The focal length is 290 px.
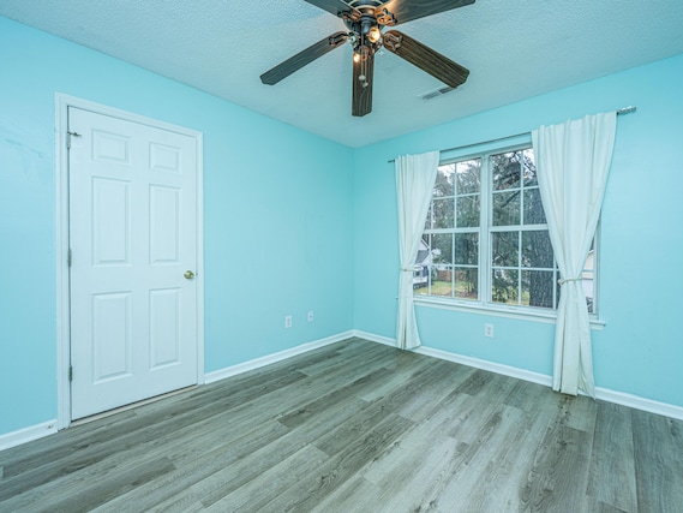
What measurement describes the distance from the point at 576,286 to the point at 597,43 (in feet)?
5.61

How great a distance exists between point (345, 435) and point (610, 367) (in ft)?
6.96

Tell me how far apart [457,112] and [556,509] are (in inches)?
118

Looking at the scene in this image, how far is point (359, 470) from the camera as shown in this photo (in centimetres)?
159

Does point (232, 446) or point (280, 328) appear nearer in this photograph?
point (232, 446)

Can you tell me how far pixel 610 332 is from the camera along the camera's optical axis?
2.21 m

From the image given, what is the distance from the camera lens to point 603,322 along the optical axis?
7.31ft

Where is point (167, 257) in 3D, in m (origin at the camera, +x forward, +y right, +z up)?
(2.47, -1.41, -0.01)

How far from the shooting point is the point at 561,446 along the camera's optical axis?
1719 mm

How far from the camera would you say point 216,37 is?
1946mm

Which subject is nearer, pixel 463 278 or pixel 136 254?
pixel 136 254

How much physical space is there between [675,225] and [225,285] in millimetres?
3572

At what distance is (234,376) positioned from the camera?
9.19 ft

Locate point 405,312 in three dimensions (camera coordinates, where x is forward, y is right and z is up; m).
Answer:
(3.34, 0.74, -0.65)

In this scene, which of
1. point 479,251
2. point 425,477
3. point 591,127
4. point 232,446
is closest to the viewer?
point 425,477

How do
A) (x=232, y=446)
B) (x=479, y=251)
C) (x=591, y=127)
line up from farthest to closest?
(x=479, y=251) > (x=591, y=127) > (x=232, y=446)

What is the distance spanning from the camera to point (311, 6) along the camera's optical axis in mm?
1687

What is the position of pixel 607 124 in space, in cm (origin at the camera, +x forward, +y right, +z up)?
(216, 205, 101)

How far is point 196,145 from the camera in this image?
2605 mm

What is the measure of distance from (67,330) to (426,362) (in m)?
2.95

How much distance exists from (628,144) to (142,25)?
3455 millimetres

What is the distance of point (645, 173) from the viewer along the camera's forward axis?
2.07 m

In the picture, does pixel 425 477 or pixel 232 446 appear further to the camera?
pixel 232 446
